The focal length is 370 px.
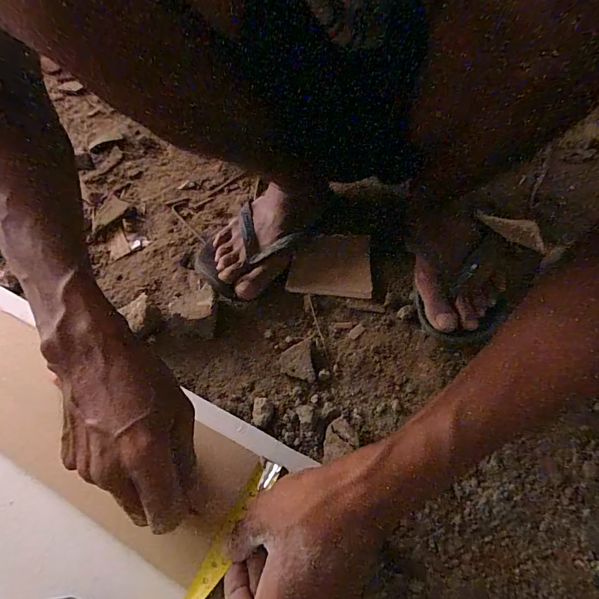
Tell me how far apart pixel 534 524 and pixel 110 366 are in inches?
14.21

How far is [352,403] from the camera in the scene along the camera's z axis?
0.380m

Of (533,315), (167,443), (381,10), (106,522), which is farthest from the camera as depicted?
(381,10)

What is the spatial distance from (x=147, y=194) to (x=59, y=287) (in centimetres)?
38.0

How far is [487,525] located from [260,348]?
0.873 ft

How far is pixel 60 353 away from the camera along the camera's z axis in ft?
0.813

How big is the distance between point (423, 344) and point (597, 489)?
0.187 meters

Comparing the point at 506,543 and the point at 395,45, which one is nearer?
the point at 506,543

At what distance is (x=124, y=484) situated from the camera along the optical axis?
0.225m

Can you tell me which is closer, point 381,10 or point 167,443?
point 167,443

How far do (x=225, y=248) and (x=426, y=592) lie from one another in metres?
0.397

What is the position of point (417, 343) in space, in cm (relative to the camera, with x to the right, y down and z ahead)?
(13.2, 4.9, 41.0)

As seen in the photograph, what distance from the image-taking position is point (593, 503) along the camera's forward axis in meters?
0.311

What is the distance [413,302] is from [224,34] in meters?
0.397

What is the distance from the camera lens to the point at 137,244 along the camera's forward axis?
1.697ft

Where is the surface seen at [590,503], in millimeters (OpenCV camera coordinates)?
(247, 173, 312)

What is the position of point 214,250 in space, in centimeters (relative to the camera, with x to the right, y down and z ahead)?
(-11.0, -6.3, 47.7)

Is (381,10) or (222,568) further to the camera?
(381,10)

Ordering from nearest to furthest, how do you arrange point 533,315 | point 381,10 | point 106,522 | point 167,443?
point 167,443
point 106,522
point 533,315
point 381,10

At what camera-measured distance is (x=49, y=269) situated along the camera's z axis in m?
0.256

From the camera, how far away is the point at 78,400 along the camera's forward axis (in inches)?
9.45

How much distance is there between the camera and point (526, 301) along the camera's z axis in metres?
0.365

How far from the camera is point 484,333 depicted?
384 mm
